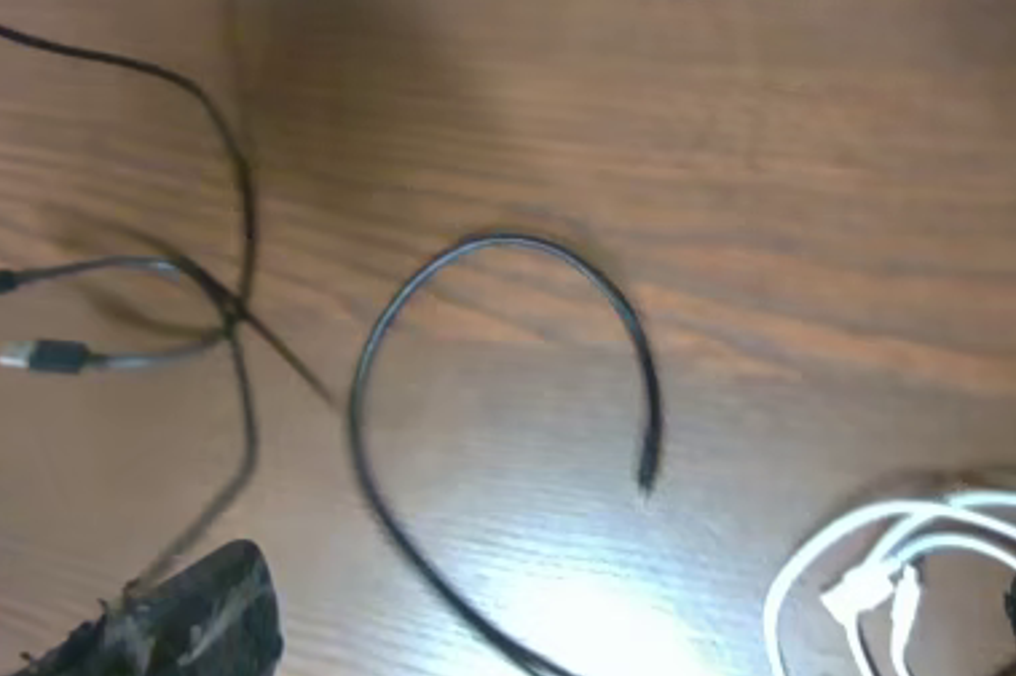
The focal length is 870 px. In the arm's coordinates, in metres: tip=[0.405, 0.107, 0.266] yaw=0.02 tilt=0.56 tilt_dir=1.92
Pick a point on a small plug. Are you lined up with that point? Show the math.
Small plug: pixel (54, 358)
Spot straight below the gripper: (752, 453)
Error right in the picture ~ -0.344 m
Error up in the picture ~ 0.038 m
Picture right, in the arm's axes = (cos(yaw), sin(yaw)) = (cos(0.02), sin(0.02)) = (1.000, 0.020)
Picture up, in the arm's axes = (-sin(yaw), cos(yaw)) = (-0.020, 1.000)
Move = error right * picture right + error up * picture up = -0.344 * (1.000, 0.020) + 0.038 * (-0.020, 1.000) = (-0.345, 0.031) m
Goal = tip + move = (0.405, 0.107) + (-0.345, 0.031) = (0.060, 0.138) m
Distance to move = sqrt((-0.345)**2 + 0.031**2) = 0.346 m
Lined up (within 0.02 m)? 0.346 >= 0.02, so no
